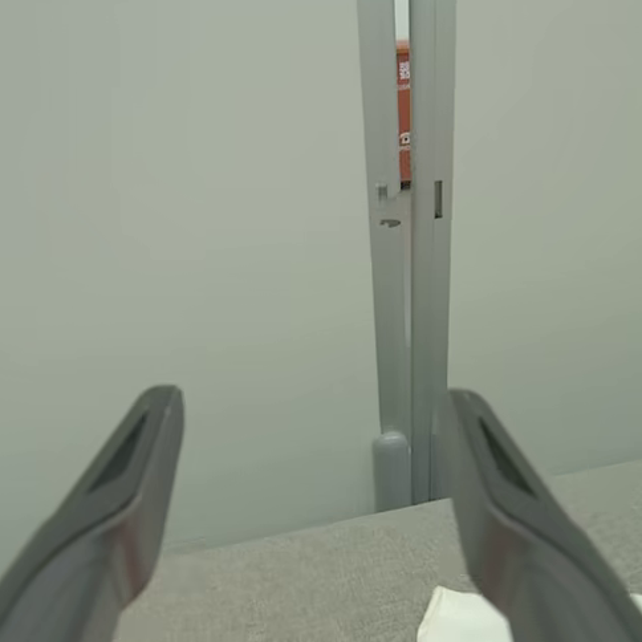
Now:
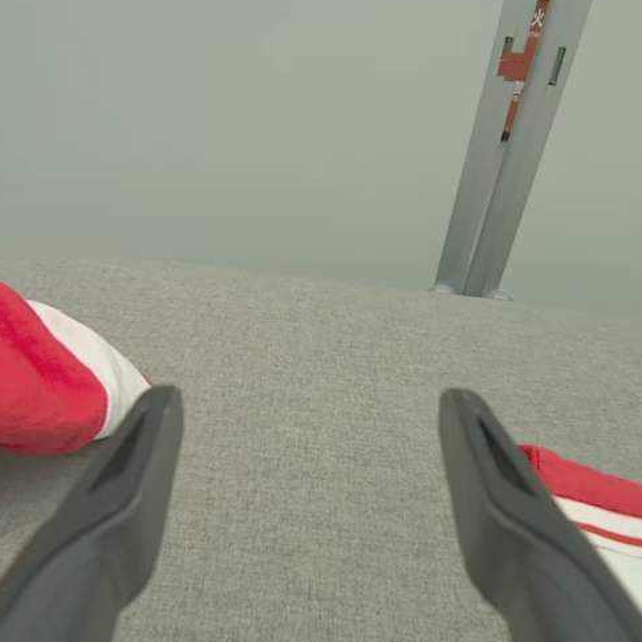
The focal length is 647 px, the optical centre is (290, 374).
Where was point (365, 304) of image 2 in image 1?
[326, 605]
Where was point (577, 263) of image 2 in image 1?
[518, 370]
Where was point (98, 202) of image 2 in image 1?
[2, 459]
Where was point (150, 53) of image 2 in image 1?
[13, 303]
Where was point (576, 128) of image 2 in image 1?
[476, 249]
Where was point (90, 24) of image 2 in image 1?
out of view
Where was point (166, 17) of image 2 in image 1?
[19, 265]
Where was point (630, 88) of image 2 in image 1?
[519, 198]
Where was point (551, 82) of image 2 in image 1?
[438, 216]
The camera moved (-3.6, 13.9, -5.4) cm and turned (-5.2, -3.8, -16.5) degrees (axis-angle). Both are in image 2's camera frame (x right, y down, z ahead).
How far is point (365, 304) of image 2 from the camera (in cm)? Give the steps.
Match in image 1: (326, 605)
Lens distortion: small
Without the rotation = (326, 605) rotated by (5.2, 3.8, 16.5) degrees = (310, 549)
Parallax in y = 549 - 304 = 245 px
Pixels from centre = 549 - 374 = 175 px
Depth = (focal length * move down - pixels from centre * move ahead) / parallax = (647 * 13.9 - 175 * (-5.4)) / 245 = (8993.3 - (-945)) / 245 = 9938.3 / 245 = 40.6 cm
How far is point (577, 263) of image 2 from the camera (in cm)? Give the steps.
Match in image 1: (518, 370)
Lens distortion: small
Without the rotation = (518, 370) rotated by (5.2, 3.8, 16.5) degrees = (567, 384)
Parallax in y = 384 - 263 = 121 px
Pixels from centre = 384 - 374 = 10 px
Depth = (focal length * move down - pixels from centre * move ahead) / parallax = (647 * 13.9 - 10 * (-5.4)) / 121 = (8993.3 - (-54)) / 121 = 9047.3 / 121 = 74.8 cm
